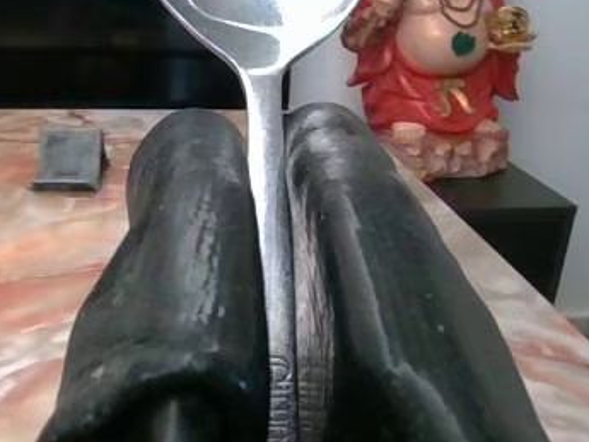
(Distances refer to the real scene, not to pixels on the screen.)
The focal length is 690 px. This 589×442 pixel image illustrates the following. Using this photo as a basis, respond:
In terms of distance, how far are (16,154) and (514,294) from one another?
0.511 metres

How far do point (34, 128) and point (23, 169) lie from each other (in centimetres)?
15.3

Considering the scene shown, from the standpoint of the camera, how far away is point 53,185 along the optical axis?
0.609m

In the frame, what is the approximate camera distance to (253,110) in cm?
10.5

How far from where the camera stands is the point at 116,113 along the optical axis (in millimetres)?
876

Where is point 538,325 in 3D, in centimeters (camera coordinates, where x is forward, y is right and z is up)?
(46.0, 15.7, -6.8)

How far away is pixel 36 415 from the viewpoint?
33.4 cm

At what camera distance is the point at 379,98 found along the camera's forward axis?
1227mm

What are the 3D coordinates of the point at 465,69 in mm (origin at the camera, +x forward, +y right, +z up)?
(1203, 289, 259)

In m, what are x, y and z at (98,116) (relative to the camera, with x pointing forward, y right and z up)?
(0.864, -0.252, 0.133)

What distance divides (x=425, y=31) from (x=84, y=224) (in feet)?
2.604

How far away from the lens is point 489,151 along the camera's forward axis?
1.244m

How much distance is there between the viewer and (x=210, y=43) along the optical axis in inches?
4.39

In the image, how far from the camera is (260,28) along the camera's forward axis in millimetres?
114

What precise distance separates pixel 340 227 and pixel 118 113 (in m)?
0.850

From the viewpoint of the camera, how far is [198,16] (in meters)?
0.113

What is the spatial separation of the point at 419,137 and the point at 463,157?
0.089 meters

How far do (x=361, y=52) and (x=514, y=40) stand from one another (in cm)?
25.8
